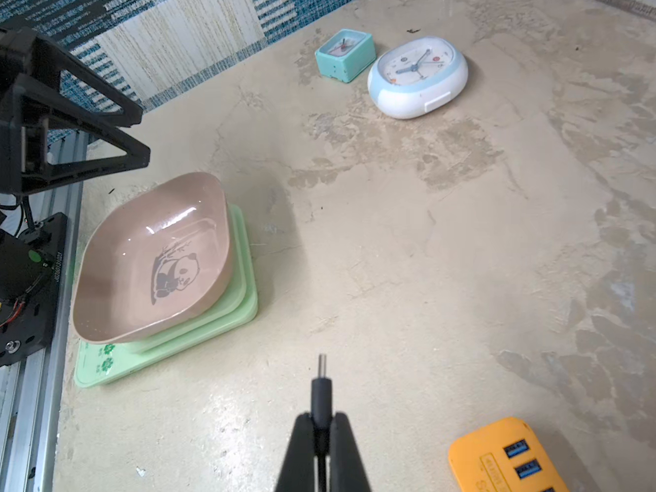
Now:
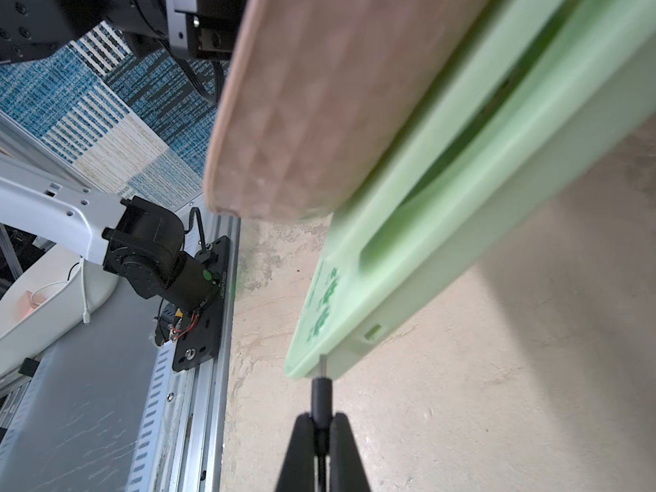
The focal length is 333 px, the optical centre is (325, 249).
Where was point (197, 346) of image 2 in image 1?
[22, 337]
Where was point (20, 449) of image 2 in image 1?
out of view
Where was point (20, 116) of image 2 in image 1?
out of view
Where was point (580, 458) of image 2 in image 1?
[369, 376]
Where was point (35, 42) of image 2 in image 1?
moved
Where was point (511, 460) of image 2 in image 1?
hidden
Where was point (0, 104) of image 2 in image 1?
out of view
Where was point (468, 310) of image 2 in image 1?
[302, 275]
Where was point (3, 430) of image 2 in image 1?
out of view
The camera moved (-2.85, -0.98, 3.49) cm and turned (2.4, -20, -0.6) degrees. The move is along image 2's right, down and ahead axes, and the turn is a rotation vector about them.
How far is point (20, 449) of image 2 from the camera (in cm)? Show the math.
Same point in image 1: out of view, so can't triangulate
Estimated depth ~ 53.2 cm
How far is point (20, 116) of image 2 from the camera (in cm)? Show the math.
Same point in image 1: out of view, so can't triangulate
Estimated depth ~ 59.9 cm
